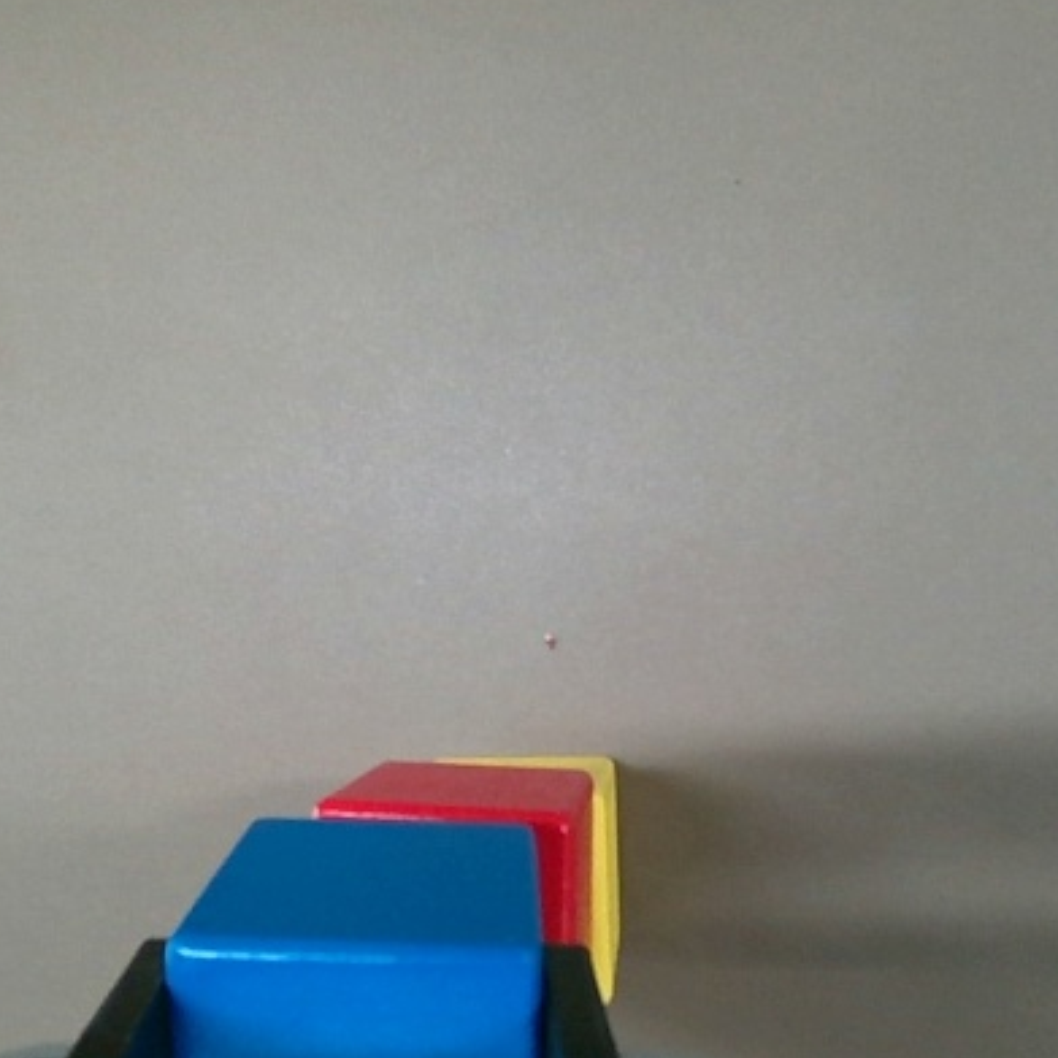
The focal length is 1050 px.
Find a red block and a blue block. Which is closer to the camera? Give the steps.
Red block: at (399, 791), depth ≈ 21.1 cm
Blue block: at (358, 956), depth ≈ 13.5 cm
Comparison: 13.5 < 21.1
Closer to the camera: blue block
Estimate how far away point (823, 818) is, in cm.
27.1
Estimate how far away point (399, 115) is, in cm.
28.8
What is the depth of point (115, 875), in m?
0.316
